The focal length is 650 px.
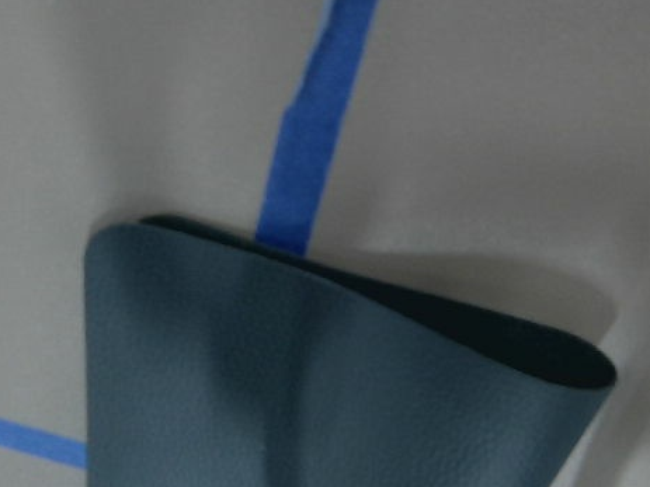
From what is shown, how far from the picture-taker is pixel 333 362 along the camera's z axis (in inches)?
5.01

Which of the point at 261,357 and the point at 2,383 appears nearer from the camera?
the point at 261,357

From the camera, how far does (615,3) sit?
96 millimetres

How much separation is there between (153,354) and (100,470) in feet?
0.15

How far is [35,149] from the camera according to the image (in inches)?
4.90

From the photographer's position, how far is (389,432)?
0.13 metres

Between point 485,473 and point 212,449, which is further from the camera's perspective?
point 212,449

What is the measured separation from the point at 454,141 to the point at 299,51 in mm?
30

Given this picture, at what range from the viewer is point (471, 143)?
0.11 meters

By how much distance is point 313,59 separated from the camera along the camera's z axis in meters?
0.11

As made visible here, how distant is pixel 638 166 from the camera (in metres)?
0.11

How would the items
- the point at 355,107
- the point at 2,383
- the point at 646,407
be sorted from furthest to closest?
the point at 2,383 → the point at 646,407 → the point at 355,107

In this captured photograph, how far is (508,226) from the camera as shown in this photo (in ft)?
0.38

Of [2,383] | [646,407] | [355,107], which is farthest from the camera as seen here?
[2,383]

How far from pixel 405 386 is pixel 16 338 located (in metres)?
0.09

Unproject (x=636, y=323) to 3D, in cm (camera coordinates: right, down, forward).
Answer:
(6.1, 1.6, 12.2)

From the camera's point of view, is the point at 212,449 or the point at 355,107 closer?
the point at 355,107

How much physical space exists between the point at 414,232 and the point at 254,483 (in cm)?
7.1

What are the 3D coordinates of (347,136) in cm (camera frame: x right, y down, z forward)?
(0.4, -1.8, 11.3)

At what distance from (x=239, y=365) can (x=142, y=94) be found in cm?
5.5

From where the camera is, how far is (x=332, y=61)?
0.351 feet

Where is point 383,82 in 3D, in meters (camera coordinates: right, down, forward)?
(0.010, -0.026, 0.107)
